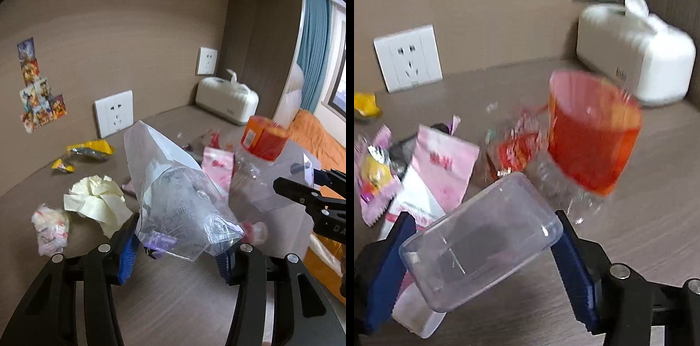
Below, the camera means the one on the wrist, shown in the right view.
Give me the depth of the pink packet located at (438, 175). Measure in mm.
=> I'd estimate 193mm.
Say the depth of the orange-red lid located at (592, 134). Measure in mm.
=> Approximately 147mm.
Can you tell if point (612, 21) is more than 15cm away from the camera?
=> Yes.
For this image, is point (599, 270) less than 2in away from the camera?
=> No.
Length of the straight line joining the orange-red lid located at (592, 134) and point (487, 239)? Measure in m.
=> 0.086m or so.
